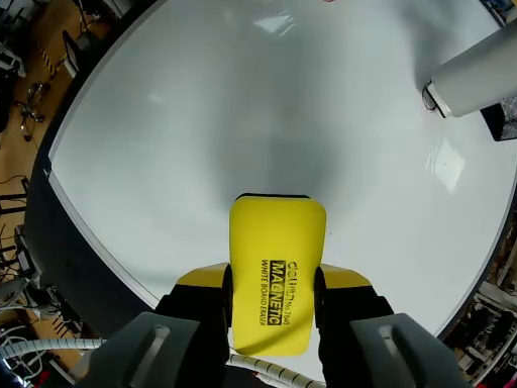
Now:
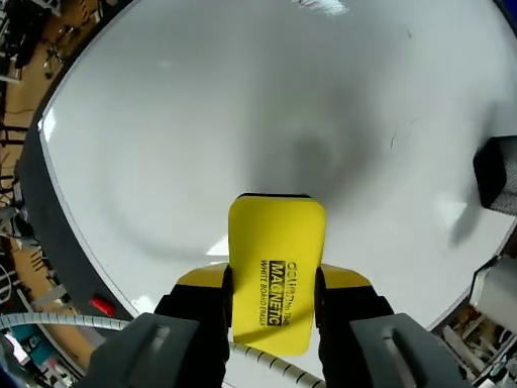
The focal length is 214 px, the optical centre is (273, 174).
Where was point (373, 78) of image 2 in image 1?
[397, 54]
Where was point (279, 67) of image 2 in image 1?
[329, 54]
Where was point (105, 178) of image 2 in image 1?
[161, 200]
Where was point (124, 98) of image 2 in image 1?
[169, 105]
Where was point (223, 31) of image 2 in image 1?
[266, 28]
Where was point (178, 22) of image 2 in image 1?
[212, 24]
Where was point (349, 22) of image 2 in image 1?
[365, 12]
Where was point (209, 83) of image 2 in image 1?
[271, 74]
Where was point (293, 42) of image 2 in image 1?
[332, 33]
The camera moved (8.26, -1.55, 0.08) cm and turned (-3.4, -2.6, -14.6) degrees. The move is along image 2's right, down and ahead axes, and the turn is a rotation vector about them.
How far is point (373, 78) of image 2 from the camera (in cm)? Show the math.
In image 1: (397, 54)
Lens distortion: too large to triangulate
Depth by eye: about 16.0 cm
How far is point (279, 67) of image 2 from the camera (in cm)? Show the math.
In image 1: (329, 54)
Lens distortion: too large to triangulate
Depth by eye: about 16.0 cm
